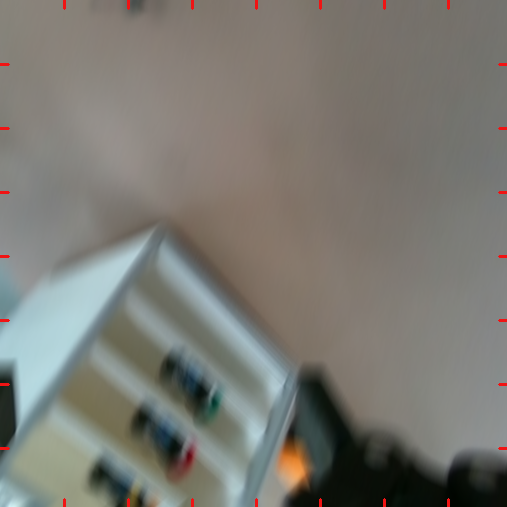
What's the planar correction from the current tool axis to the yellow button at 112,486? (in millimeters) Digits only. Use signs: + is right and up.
(-61, -224)
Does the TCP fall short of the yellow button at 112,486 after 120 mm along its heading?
Yes.
